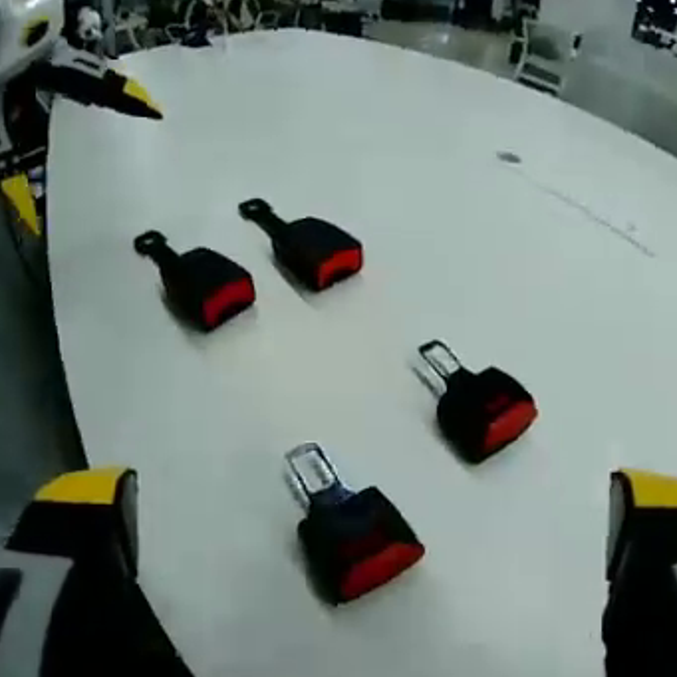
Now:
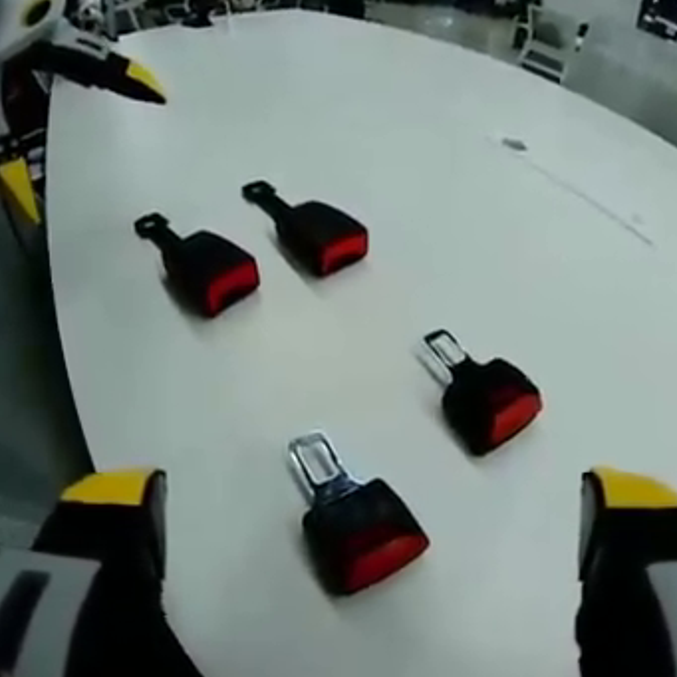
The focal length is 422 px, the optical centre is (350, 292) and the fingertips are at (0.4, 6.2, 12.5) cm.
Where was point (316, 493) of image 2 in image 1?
[311, 501]
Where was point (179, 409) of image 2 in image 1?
[176, 422]
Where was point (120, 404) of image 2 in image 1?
[117, 416]
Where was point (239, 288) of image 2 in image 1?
[235, 304]
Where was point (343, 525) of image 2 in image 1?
[338, 533]
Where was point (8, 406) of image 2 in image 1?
[10, 417]
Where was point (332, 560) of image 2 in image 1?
[327, 568]
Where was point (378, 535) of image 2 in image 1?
[373, 542]
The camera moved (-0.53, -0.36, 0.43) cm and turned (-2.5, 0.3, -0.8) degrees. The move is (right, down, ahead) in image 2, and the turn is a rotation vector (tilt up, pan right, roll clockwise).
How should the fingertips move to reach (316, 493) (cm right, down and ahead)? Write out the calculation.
Same point in image 1: (311, 501)
Lens distortion: too large to triangulate
Depth by eye ~ 19.9 cm
Right of the camera ~ -1.8 cm
Down from the camera ~ 10.3 cm
Offset = (right, down, depth) - fingertips = (-1.8, 10.3, 19.9) - (0.4, 6.2, 12.5) = (-2.2, 4.1, 7.4) cm
Between the fingers? no
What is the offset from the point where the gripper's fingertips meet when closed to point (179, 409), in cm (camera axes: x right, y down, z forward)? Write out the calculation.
Same point in image 1: (176, 422)
Lens distortion: too large to triangulate
Depth by eye ~ 23.3 cm
Right of the camera ~ -10.3 cm
Down from the camera ~ 7.1 cm
Offset = (right, down, depth) - fingertips = (-10.3, 7.1, 23.3) - (0.4, 6.2, 12.5) = (-10.7, 0.9, 10.8) cm
Between the fingers? no
